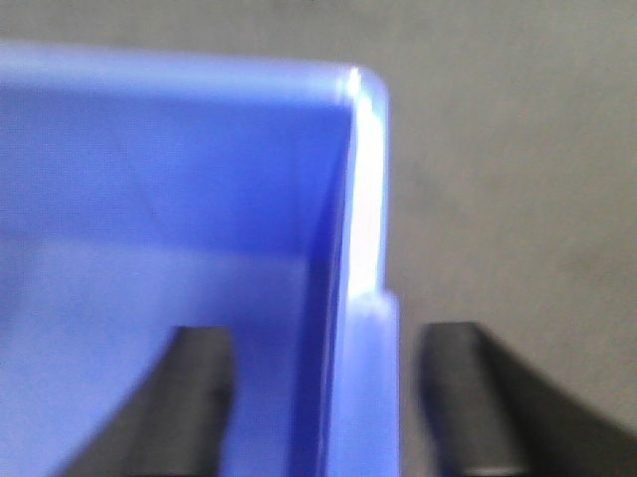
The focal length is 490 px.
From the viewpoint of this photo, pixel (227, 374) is 0.103 metres away.
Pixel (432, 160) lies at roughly 0.441 metres from the camera.
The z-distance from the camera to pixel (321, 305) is 0.360 metres.
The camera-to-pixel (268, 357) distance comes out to 0.347 metres.
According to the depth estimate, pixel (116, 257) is 0.377 metres from the camera.
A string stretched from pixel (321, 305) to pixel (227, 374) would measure 0.260 metres.
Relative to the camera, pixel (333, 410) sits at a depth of 0.154 metres.
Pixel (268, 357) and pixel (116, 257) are 0.140 metres apart.
